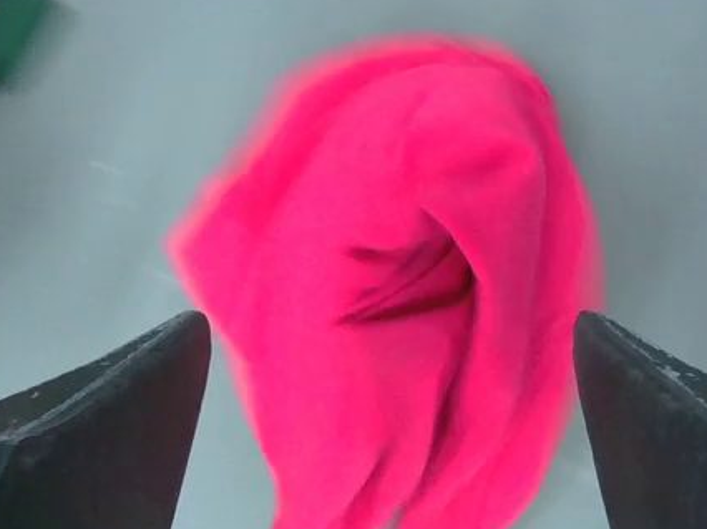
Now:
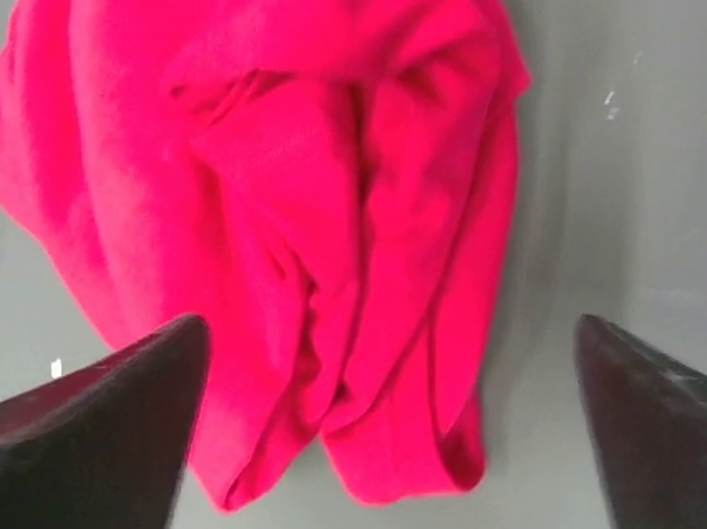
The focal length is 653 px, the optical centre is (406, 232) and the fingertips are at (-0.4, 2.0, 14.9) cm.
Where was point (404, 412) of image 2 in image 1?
[455, 524]
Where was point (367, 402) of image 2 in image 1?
[429, 511]
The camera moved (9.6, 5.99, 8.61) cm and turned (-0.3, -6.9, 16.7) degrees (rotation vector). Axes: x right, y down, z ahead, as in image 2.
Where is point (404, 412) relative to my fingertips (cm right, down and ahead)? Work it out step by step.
Match in image 1: (455, 524)
Lens distortion: small
With the camera's turn undone = (455, 524) rotated by (0.3, 6.9, -16.7) degrees = (618, 488)
Shift in x = 618 - 404 = 214 px
Pixels from centre = 618 - 406 = 212 px
Depth = (focal length · move right - pixels from centre · move ahead) / shift = (653 · 9.6 - 212 · 8.61) / 214 = (6268.8 - 1825.32) / 214 = 4443.48 / 214 = 20.8 cm
Right of the camera = (x - centre x) · depth / focal length = (404 - 406) · 20.8 / 653 = -0.1 cm
Down from the camera = (y - centre y) · depth / focal length = (412 - 232) · 20.8 / 653 = 5.7 cm
Offset = (right, down, depth) - fingertips = (-0.1, 5.7, 20.8) - (-0.4, 2.0, 14.9) = (0.3, 3.7, 5.9) cm
Between the fingers? no
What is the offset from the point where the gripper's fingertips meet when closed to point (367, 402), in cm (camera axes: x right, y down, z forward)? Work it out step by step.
Match in image 1: (429, 511)
Lens distortion: small
With the camera's turn undone = (429, 511) rotated by (0.3, 6.9, -16.7) degrees = (588, 482)
Shift in x = 588 - 367 = 221 px
Pixels from centre = 588 - 406 = 182 px
Depth = (focal length · move right - pixels from centre · move ahead) / shift = (653 · 9.6 - 182 · 8.61) / 221 = (6268.8 - 1567.02) / 221 = 4701.78 / 221 = 21.3 cm
Right of the camera = (x - centre x) · depth / focal length = (367 - 406) · 21.3 / 653 = -1.3 cm
Down from the camera = (y - centre y) · depth / focal length = (402 - 232) · 21.3 / 653 = 5.5 cm
Offset = (right, down, depth) - fingertips = (-1.3, 5.5, 21.3) - (-0.4, 2.0, 14.9) = (-0.9, 3.5, 6.4) cm
Between the fingers? no
